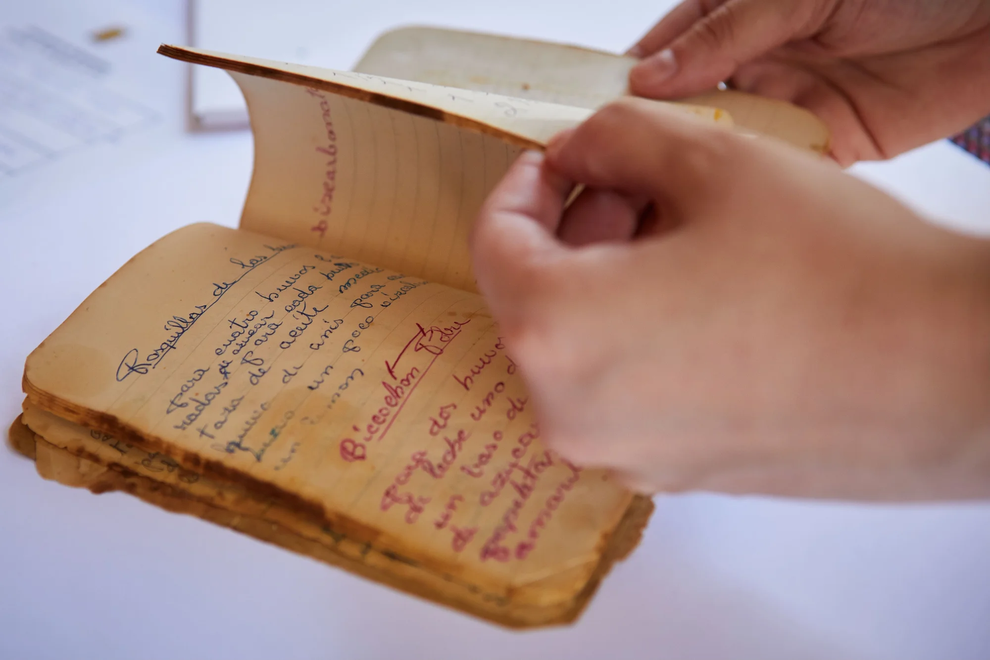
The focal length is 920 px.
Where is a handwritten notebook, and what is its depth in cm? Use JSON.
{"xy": [354, 338], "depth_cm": 23.2}
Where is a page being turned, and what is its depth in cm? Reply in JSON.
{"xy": [381, 162], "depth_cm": 25.5}
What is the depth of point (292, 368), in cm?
22.6
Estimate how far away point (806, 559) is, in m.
0.227
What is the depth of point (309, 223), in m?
0.268
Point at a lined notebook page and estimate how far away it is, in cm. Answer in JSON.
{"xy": [331, 402], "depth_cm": 22.0}
